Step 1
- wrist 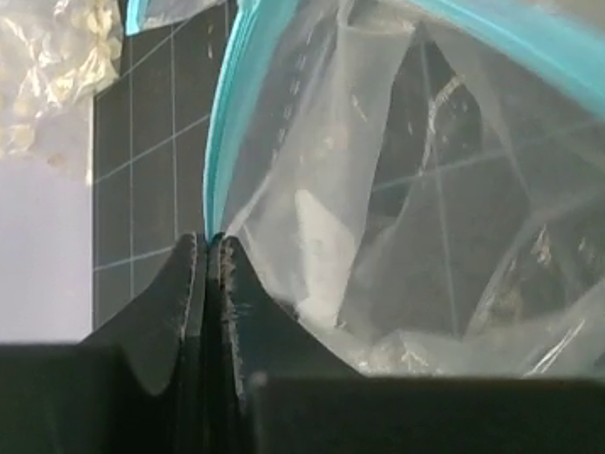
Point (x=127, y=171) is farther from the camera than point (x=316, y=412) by 68.3 centimeters.
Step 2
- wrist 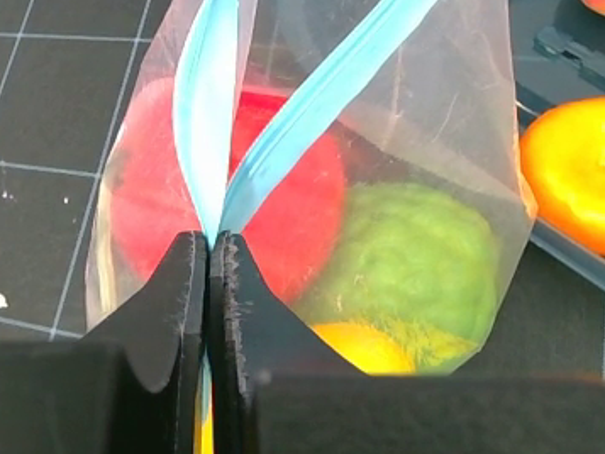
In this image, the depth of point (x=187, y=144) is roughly 13.3 centimeters.
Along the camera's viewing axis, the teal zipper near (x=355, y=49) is 13.7 centimeters out.
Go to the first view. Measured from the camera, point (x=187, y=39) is 62.1 centimeters away.
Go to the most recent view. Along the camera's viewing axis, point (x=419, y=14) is 14.4 centimeters out.
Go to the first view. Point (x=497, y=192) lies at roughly 31.7 centimeters from the camera.
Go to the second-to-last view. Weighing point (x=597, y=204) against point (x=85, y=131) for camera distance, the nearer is point (x=597, y=204).
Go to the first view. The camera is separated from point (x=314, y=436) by 3.3 centimeters.
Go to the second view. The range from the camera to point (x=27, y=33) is 49.0 centimeters.
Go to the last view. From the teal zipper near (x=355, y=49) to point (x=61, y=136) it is 37.1 centimeters.
